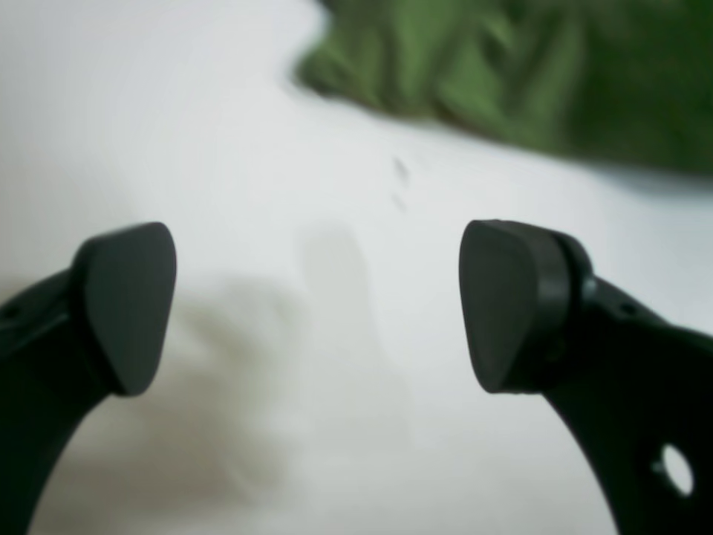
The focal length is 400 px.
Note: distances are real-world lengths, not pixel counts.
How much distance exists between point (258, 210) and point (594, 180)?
151 millimetres

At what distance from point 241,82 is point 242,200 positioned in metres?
0.064

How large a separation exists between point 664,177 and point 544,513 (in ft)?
0.487

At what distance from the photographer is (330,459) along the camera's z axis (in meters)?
0.159

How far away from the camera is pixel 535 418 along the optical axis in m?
0.158

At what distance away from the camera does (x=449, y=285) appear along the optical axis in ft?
0.563

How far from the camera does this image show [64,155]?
0.200 meters

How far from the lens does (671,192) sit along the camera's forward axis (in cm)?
18.2

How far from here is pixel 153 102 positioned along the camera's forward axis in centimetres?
20.3

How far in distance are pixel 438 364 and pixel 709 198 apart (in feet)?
0.443

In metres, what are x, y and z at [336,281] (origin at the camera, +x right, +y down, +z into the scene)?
(-0.009, 0.006, 0.176)

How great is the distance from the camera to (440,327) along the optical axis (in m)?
0.168

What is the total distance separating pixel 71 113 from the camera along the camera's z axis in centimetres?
20.6

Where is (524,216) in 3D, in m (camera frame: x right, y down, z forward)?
(0.072, -0.022, 0.181)

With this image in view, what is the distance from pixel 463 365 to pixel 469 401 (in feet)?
0.045

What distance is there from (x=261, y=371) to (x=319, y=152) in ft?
0.341

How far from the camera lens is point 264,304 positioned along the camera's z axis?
0.177 meters

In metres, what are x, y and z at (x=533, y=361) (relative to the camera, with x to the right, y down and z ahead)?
(0.031, 0.017, 0.074)
